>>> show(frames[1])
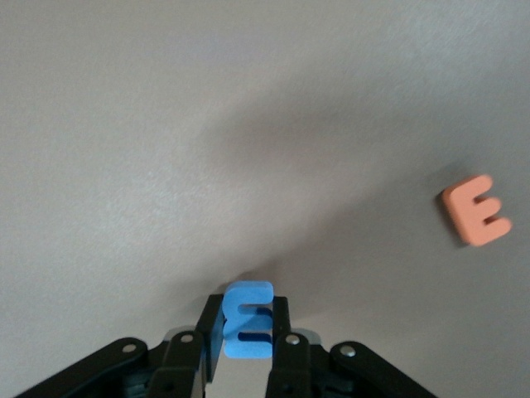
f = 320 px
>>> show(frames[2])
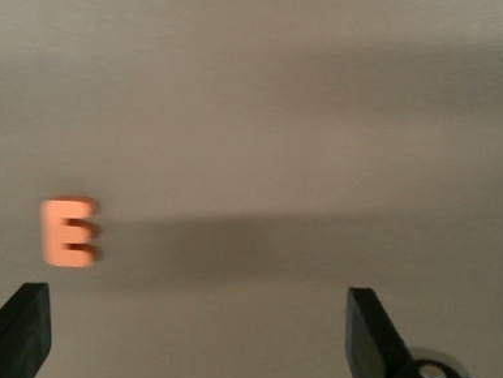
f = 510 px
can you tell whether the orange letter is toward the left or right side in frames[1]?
right
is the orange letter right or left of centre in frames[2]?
left
